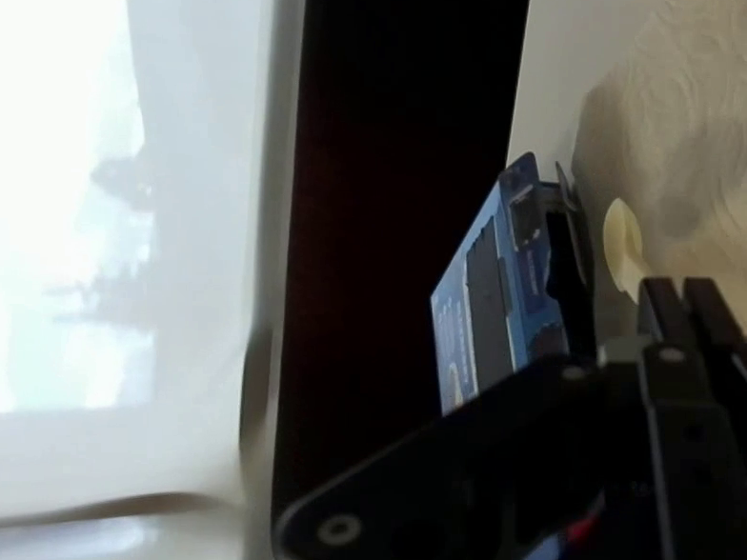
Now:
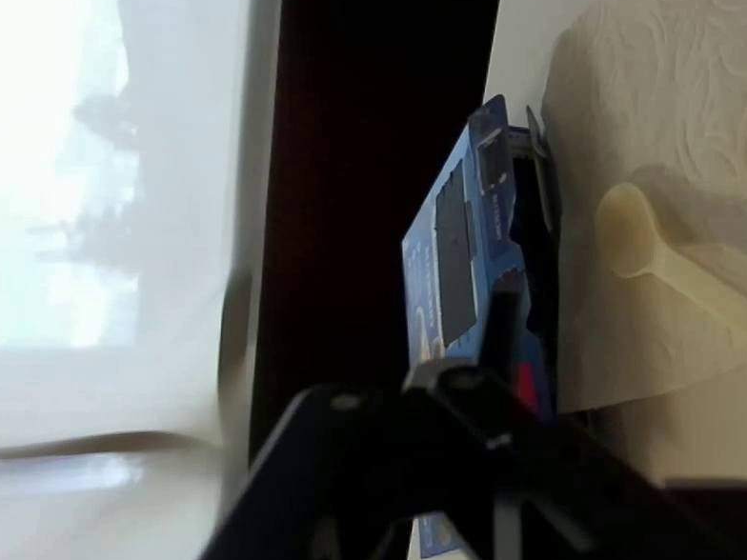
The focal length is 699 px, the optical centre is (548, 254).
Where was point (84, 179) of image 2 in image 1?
[103, 241]
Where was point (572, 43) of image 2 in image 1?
[601, 99]
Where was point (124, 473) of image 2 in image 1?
[140, 537]
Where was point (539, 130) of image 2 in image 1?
[569, 185]
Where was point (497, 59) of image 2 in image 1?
[521, 117]
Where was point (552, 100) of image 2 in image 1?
[582, 155]
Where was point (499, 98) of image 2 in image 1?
[529, 156]
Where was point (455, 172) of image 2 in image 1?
[487, 229]
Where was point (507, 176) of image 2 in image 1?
[540, 232]
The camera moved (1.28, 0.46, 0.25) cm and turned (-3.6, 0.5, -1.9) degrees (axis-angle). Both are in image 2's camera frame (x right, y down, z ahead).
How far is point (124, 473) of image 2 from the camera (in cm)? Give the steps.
Same point in image 1: (140, 537)
Lens distortion: small
With the camera's turn undone = (140, 537) rotated by (3.6, -0.5, 1.9) degrees = (133, 475)
Parallax in x = 133 - 124 = 9 px, too small to triangulate
Depth ≈ 124.7 cm
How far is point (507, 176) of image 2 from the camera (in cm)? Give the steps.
Same point in image 1: (540, 232)
Lens distortion: small
With the camera's turn undone = (540, 232) rotated by (3.6, -0.5, 1.9) degrees = (535, 188)
Parallax in x = 535 - 507 = 28 px
Pixels from centre = 535 - 548 = -13 px
Depth = (focal length · move right - pixels from centre · move ahead) / parallax = (699 · 1.28 - (-13) · 0.25) / 28 = (894.72 - (-3.25)) / 28 = 897.97 / 28 = 32.1 cm
